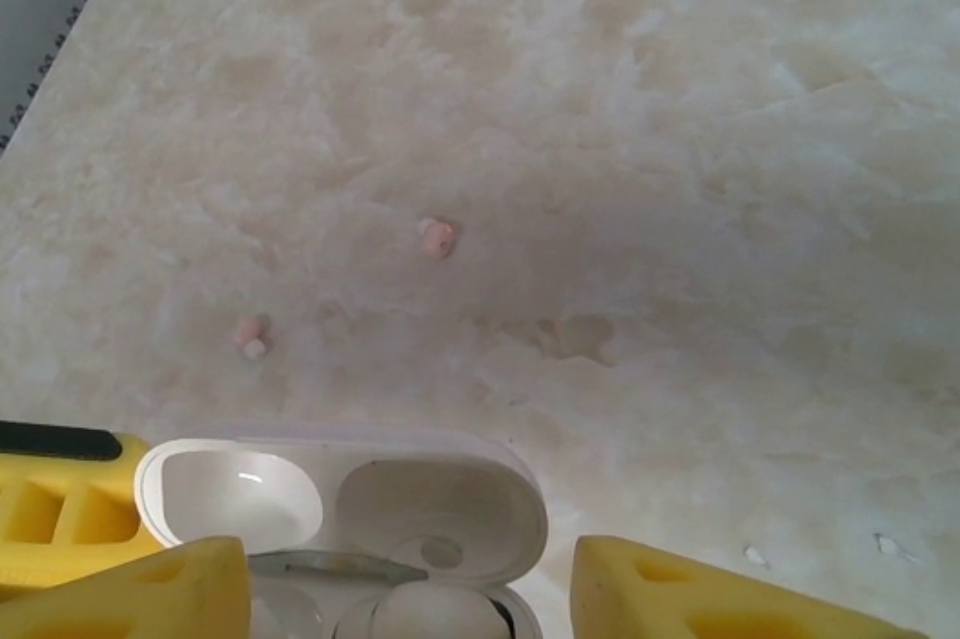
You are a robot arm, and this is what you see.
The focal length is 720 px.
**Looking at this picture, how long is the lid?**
5.9 cm

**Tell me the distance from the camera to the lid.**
9.6 cm

